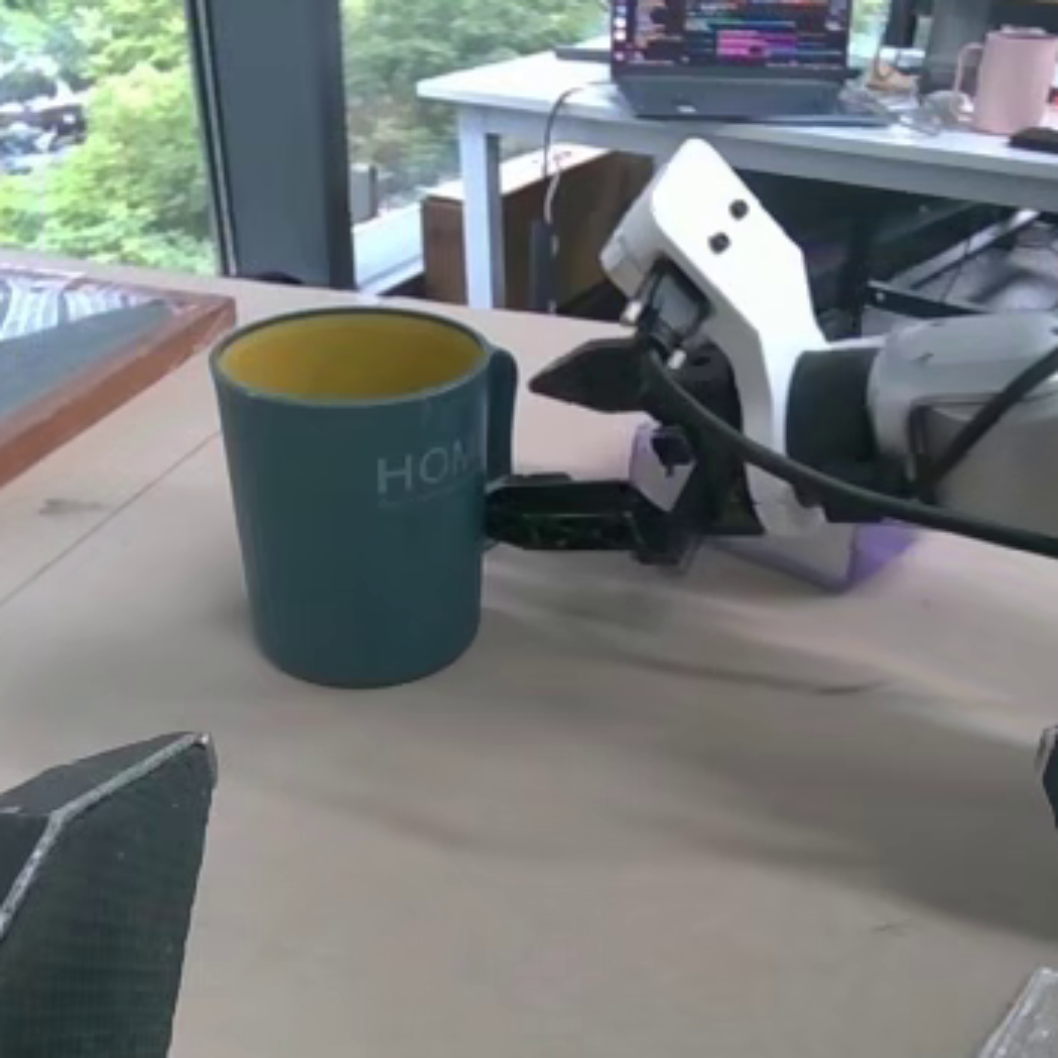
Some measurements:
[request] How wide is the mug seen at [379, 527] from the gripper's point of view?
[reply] approx. 6.7 centimetres
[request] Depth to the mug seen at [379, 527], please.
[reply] approx. 31.6 centimetres
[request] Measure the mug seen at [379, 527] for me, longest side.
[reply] approx. 10.8 centimetres
